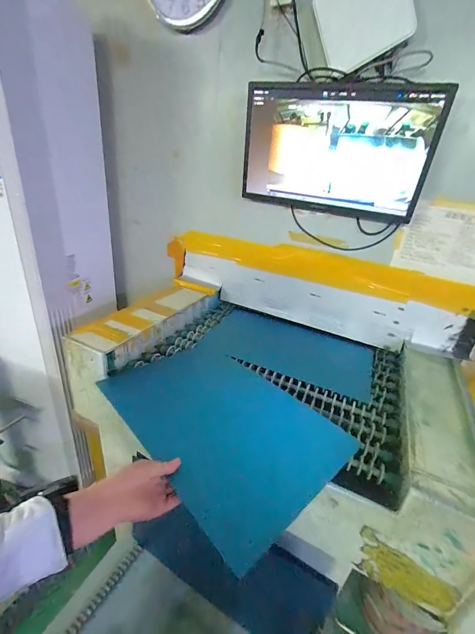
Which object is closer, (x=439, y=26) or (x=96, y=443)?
(x=439, y=26)

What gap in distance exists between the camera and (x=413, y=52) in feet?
2.13

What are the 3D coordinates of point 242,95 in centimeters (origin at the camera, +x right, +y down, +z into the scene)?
(1.8, -86.0, 116.9)

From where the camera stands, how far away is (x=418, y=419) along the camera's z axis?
2.157 ft

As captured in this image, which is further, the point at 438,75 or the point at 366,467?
the point at 438,75

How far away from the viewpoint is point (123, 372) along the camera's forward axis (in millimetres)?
788

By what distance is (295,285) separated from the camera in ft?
3.54

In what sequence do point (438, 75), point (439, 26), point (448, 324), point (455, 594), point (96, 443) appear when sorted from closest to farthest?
1. point (455, 594)
2. point (439, 26)
3. point (438, 75)
4. point (448, 324)
5. point (96, 443)

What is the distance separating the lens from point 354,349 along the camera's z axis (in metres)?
1.02

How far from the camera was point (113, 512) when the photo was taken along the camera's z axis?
1.396ft

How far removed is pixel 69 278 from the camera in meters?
1.07

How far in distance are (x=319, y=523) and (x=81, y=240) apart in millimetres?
1065

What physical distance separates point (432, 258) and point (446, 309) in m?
0.16

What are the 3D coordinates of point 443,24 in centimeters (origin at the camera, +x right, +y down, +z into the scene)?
(41.7, -59.1, 60.9)

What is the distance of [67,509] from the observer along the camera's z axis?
16.08 inches

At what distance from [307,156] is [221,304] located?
580 mm

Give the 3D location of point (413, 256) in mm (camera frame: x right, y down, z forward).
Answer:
(500, -171, 856)

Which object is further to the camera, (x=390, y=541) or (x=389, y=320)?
(x=389, y=320)

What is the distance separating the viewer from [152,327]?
0.90 metres

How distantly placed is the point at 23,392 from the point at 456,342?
1550mm

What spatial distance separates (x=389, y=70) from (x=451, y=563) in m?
0.99

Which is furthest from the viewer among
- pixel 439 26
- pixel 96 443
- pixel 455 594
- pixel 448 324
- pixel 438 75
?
pixel 96 443

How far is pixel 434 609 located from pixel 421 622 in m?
0.69
